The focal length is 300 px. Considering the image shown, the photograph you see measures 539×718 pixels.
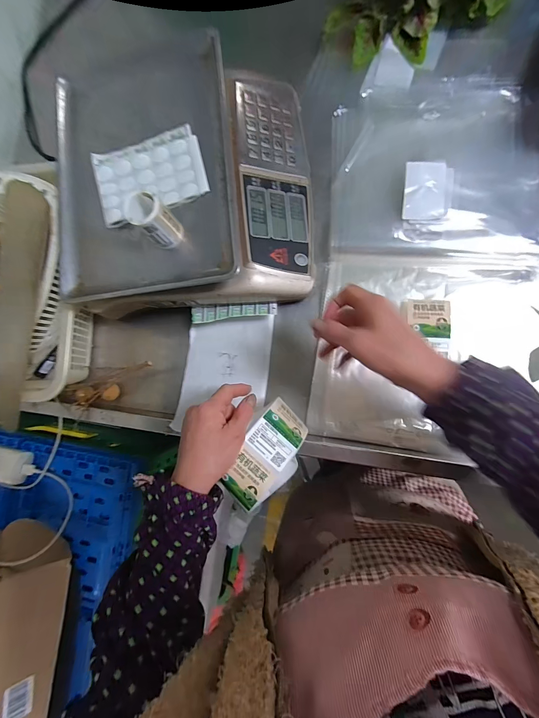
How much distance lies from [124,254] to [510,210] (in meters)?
0.532

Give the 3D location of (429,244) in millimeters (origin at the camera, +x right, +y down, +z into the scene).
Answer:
(226, -162, 425)

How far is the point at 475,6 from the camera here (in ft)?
1.431

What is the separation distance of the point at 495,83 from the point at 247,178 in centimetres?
39.4

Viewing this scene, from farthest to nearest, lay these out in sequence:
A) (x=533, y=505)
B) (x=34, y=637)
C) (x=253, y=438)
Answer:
(x=34, y=637)
(x=253, y=438)
(x=533, y=505)

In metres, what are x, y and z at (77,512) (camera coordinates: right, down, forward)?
(-0.288, 0.229, 0.448)

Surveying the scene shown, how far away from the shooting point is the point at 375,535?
1.237 ft

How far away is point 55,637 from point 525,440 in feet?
2.009

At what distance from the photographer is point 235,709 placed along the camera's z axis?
0.592 feet

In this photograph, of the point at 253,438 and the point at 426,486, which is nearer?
the point at 253,438

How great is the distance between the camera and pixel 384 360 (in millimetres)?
271

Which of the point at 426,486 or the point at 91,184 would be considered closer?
the point at 91,184

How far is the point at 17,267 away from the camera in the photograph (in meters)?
0.344

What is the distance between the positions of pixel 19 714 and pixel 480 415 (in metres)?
0.655

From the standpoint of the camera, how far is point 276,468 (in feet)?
1.109

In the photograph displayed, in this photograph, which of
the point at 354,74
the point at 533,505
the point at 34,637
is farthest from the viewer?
the point at 354,74

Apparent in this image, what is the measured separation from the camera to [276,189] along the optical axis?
429 mm

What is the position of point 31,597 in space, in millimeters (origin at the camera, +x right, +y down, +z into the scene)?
(-307, 308, 387)

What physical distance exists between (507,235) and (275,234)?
1.034ft

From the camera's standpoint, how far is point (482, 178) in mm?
427

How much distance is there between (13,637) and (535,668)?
54.4 cm

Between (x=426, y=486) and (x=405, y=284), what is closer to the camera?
(x=405, y=284)

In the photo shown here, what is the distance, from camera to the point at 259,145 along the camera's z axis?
0.427 m
